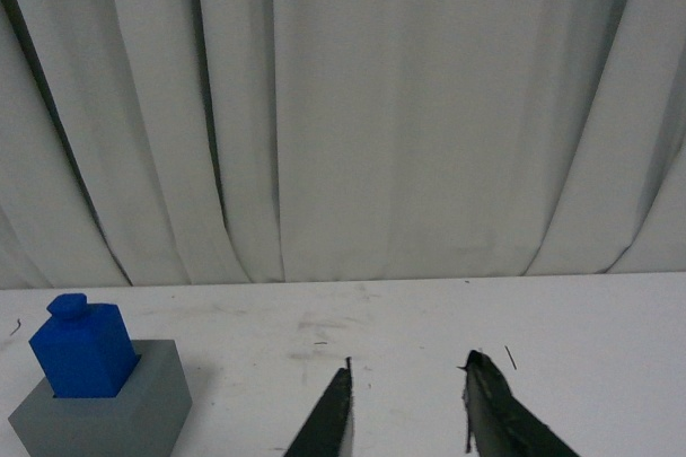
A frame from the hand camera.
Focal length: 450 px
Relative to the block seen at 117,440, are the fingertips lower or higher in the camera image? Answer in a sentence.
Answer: The fingertips are higher in the camera image.
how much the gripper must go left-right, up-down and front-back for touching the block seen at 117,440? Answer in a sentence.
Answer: Shift 7.3 inches to the left, 8.1 inches down and 5.9 inches forward.
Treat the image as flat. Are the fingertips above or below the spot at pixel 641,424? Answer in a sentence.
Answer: The fingertips appear above the spot at pixel 641,424 in the image.
